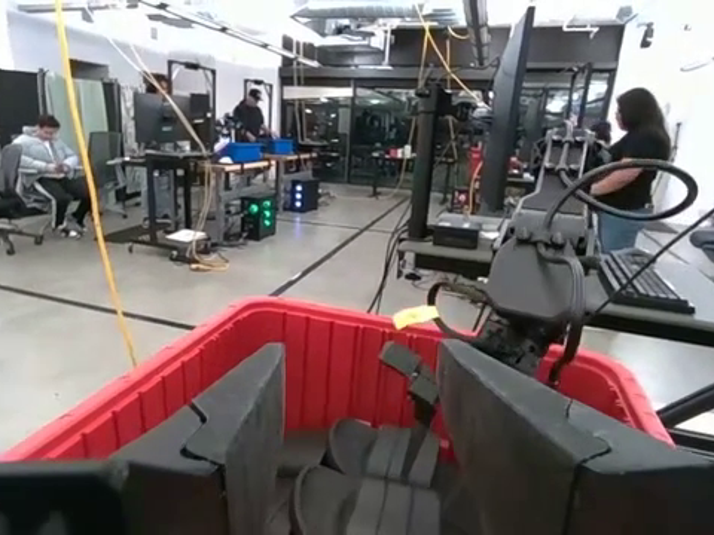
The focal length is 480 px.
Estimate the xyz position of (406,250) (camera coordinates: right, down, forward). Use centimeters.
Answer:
(12.5, -4.4, 126.1)

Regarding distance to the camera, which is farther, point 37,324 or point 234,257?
point 234,257

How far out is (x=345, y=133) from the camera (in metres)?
5.859

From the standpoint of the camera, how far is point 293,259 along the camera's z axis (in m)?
4.206

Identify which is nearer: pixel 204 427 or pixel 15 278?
pixel 204 427

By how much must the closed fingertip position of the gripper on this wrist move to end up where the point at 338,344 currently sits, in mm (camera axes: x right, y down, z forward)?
(-24, 71, 463)

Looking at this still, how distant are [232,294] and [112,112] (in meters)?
2.989

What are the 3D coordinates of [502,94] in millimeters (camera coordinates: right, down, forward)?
(341, -412, 1179)

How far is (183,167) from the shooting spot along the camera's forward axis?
4087 mm

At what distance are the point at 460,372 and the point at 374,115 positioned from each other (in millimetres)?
6023

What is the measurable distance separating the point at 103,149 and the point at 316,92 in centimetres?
248.3

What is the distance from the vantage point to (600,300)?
114.0 centimetres

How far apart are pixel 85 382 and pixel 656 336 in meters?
2.206

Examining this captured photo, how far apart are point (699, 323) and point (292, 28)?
208.48 inches

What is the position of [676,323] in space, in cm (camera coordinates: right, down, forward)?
(65.6, 11.6, 104.8)

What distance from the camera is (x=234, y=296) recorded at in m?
3.296

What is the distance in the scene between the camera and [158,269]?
367.1 centimetres

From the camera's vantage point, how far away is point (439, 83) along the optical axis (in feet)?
3.860

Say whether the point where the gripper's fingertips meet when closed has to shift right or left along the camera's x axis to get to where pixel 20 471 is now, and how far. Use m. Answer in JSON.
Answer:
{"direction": "left", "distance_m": 0.025}

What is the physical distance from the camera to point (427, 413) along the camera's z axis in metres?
0.424

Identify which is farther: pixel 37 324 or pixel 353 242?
pixel 353 242

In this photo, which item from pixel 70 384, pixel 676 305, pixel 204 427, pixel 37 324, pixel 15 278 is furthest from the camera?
pixel 15 278

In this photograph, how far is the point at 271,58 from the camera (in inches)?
217.38

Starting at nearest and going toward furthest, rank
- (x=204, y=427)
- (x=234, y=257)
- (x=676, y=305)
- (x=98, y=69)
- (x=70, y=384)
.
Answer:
1. (x=204, y=427)
2. (x=676, y=305)
3. (x=70, y=384)
4. (x=234, y=257)
5. (x=98, y=69)

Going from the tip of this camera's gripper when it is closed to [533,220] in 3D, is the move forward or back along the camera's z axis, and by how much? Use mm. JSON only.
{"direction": "forward", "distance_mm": 262}

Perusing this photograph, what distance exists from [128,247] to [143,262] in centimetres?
49.8

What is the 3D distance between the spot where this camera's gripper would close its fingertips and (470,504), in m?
0.465
